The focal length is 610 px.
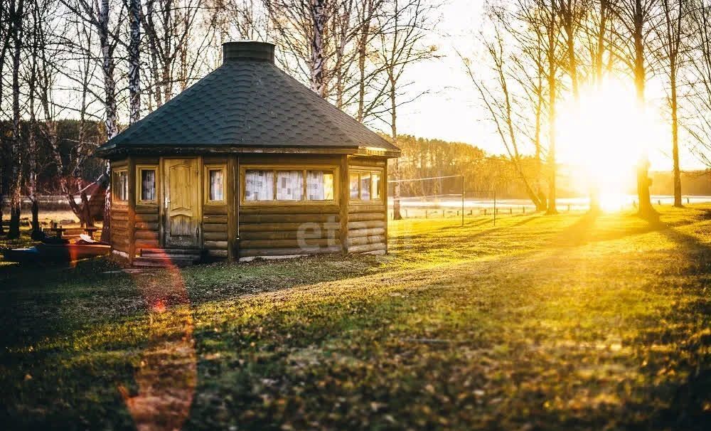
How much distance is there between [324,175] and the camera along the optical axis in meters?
16.7

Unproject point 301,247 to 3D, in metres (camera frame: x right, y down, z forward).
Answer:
(-1.47, 0.87, 16.61)

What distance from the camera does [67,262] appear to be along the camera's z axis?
17719mm

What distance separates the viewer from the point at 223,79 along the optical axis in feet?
61.3

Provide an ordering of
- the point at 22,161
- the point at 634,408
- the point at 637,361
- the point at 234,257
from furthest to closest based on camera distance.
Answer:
the point at 22,161 > the point at 234,257 > the point at 637,361 > the point at 634,408

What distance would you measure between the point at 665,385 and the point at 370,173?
1309 cm

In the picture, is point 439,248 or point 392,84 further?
point 392,84

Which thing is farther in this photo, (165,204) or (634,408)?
(165,204)

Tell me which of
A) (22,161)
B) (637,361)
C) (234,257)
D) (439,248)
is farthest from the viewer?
(22,161)

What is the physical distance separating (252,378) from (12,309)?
639 cm

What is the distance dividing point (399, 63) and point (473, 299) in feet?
51.6

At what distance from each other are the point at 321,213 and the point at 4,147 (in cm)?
1666

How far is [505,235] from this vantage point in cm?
2414

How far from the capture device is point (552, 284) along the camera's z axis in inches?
402

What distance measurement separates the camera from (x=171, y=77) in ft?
88.8

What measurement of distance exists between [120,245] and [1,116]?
11.0 m

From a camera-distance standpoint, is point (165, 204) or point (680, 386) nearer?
point (680, 386)

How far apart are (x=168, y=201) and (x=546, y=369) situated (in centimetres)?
1274

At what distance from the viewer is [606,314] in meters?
7.95

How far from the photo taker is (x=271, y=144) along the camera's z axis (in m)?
15.7

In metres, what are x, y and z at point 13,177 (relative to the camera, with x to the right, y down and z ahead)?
(-14.40, -1.60, 25.86)

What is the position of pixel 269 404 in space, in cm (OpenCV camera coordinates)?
(-78, 172, 559)

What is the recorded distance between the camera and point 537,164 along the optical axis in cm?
3666
